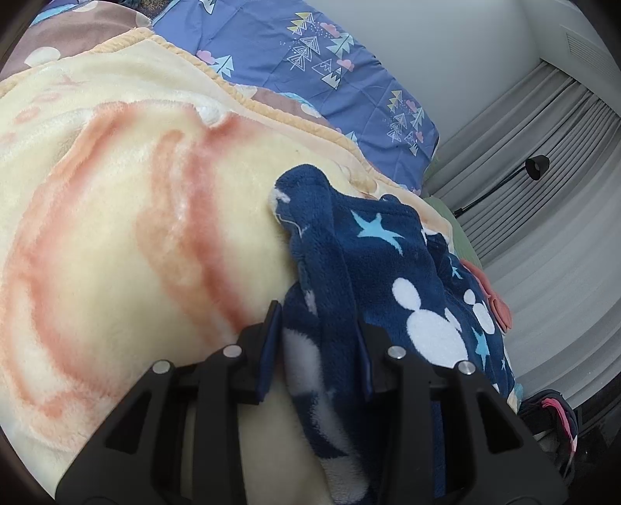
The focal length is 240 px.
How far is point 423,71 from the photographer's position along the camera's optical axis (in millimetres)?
969

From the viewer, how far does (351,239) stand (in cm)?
15.5

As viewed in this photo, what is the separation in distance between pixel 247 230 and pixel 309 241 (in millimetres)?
34

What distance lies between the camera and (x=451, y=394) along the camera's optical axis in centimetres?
5.7

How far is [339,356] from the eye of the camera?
8.8cm

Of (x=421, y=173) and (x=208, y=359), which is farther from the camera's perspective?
(x=421, y=173)

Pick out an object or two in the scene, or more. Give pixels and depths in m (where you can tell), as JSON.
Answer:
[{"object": "navy fleece garment", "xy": [392, 280], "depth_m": 0.147}, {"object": "black lamp", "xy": [536, 167]}, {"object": "purple tree-print pillow", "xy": [318, 78], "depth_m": 0.781}]

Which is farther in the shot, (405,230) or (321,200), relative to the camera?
(405,230)

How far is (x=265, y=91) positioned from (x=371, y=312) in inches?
24.64

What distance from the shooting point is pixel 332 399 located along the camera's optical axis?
7.9 cm

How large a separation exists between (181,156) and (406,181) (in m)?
1.241

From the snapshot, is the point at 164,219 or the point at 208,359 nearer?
the point at 208,359

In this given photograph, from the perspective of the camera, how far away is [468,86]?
1.045 meters

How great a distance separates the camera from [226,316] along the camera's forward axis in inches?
3.81

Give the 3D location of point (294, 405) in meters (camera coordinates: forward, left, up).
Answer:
(0.085, 0.006, -0.067)

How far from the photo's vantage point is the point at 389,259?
157mm

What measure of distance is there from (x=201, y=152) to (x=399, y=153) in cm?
118.6

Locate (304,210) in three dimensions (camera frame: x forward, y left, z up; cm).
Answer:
(13.8, 0.3, 2.1)
